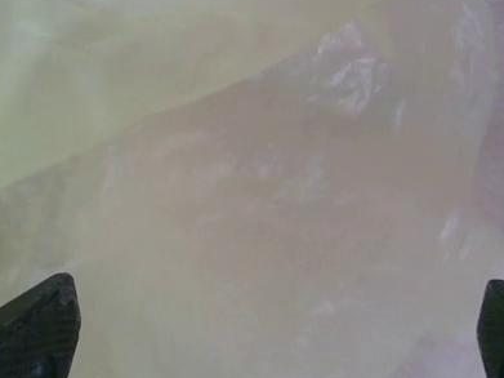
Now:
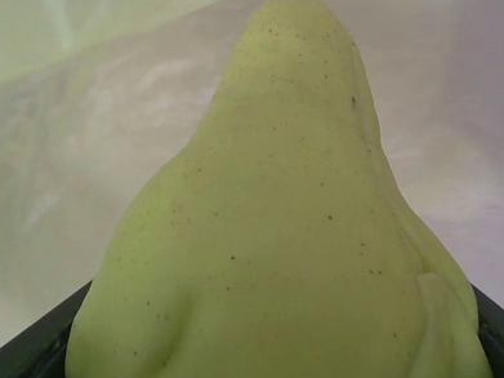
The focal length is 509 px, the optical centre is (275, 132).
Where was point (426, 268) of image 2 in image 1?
moved
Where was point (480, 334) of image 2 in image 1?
on the gripper
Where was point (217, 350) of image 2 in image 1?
out of view
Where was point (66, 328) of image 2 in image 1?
on the gripper
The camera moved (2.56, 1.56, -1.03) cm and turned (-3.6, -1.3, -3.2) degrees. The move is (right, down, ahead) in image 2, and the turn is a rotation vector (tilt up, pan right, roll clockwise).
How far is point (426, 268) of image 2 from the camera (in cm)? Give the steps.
In image 1: it moved, so can't triangulate
Depth ≈ 7.5 cm
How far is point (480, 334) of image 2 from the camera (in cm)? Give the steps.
In image 1: it moves with the camera, so can't triangulate
Depth ≈ 7.5 cm
